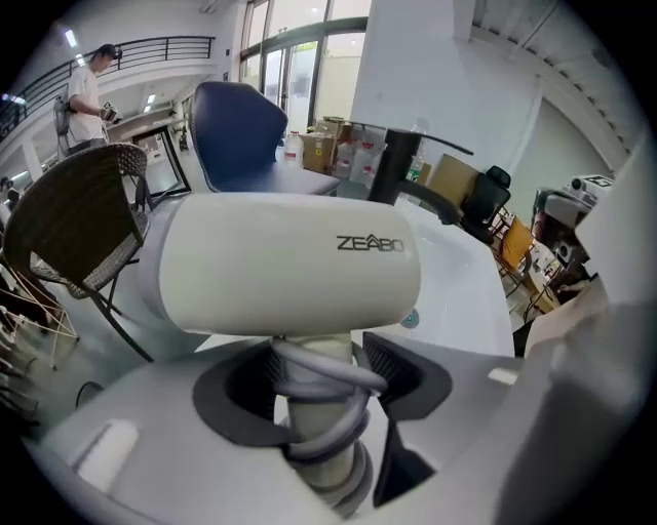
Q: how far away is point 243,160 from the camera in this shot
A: 21.0 inches
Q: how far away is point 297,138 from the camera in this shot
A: 65.6 inches
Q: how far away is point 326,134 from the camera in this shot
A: 73.1 inches
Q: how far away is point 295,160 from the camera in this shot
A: 71.5 inches
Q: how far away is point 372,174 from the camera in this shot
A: 69.8 inches
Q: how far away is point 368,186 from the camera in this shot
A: 74.8 inches
